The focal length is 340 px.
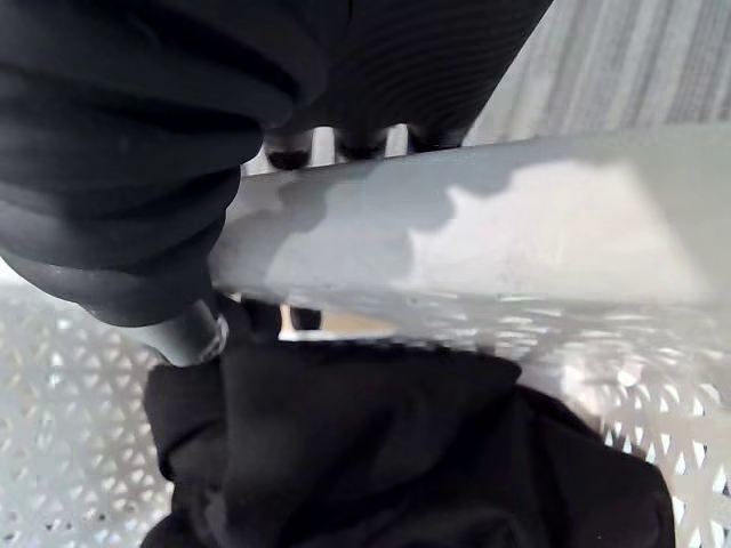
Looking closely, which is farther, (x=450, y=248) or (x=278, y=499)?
(x=278, y=499)

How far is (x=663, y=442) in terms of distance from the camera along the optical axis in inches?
6.45

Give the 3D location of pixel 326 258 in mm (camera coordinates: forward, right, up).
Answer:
(81, -7, 7)

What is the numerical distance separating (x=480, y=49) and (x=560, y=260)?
0.157ft

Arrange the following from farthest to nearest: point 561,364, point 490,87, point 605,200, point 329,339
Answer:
1. point 561,364
2. point 329,339
3. point 490,87
4. point 605,200

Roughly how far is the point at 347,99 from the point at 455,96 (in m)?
0.027

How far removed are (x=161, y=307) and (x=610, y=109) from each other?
685mm

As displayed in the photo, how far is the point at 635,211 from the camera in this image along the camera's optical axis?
61 mm

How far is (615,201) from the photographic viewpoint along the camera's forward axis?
0.203 ft

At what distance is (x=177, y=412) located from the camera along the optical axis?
5.70 inches

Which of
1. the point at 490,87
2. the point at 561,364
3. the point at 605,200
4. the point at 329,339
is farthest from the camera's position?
the point at 561,364

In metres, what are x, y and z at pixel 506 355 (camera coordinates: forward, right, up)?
(0.163, 0.071, -0.032)

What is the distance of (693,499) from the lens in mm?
142

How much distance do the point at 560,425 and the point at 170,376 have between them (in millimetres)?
181

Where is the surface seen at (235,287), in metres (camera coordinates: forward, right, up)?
(0.096, -0.033, 0.000)

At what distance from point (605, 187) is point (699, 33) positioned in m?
0.684

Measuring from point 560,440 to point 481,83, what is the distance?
0.153 m

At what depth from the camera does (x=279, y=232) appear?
0.084 meters

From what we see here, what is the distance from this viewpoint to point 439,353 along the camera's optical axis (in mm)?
151

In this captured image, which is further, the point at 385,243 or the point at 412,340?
the point at 412,340

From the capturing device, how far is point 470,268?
0.228 feet

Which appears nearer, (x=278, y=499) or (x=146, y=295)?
(x=146, y=295)

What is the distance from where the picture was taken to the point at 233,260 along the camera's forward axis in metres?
0.089
